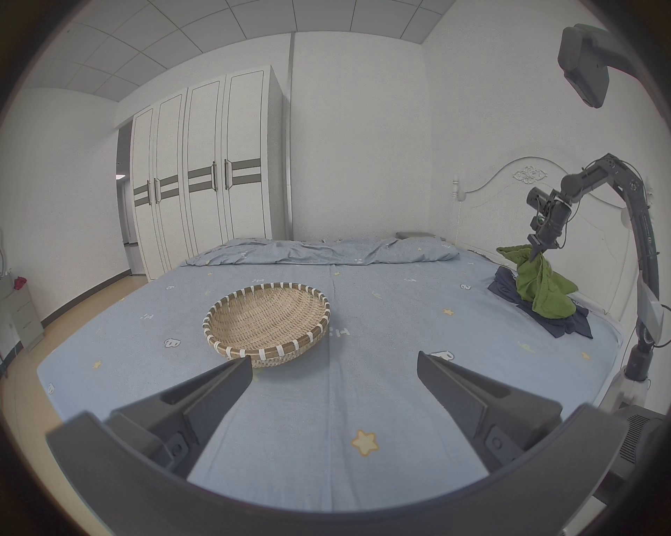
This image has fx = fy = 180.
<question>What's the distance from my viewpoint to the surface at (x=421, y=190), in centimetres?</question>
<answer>Along the camera's viewing axis, the surface at (x=421, y=190) is 181.5cm out.</answer>
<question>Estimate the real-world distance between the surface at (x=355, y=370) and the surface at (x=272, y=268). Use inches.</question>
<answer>Between the surface at (x=355, y=370) and the surface at (x=272, y=268), the distance is 26.1in.</answer>
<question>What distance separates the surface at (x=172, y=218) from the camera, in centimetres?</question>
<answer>The range from the camera to the surface at (x=172, y=218) is 125.6cm.</answer>
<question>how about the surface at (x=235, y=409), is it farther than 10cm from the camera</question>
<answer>Yes</answer>
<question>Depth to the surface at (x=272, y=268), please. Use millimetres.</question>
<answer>Looking through the camera, the surface at (x=272, y=268) is about 844mm away.</answer>
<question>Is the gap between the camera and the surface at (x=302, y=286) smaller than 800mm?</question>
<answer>Yes</answer>
